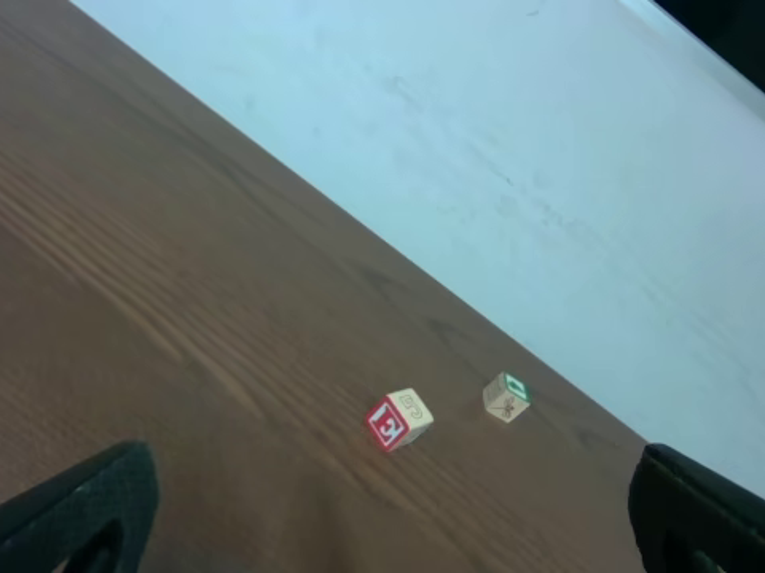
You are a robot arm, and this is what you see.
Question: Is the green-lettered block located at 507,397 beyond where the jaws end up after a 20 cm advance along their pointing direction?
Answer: Yes

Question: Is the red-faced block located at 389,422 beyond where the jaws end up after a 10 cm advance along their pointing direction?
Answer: Yes

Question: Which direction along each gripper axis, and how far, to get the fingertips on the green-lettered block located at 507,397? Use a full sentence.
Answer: The TCP reaches the green-lettered block located at 507,397 after a tool-frame translation of 4.2 in right, 8.9 in down and 12.1 in forward.

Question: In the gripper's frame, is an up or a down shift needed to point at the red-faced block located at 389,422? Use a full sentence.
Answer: In the tool frame, the vertical direction toward the red-faced block located at 389,422 is down.

